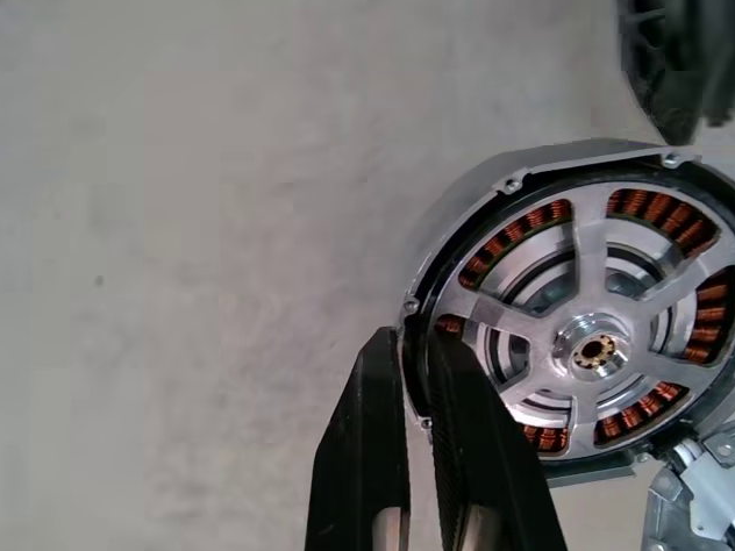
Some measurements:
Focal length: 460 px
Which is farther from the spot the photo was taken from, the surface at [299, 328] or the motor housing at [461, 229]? the surface at [299, 328]
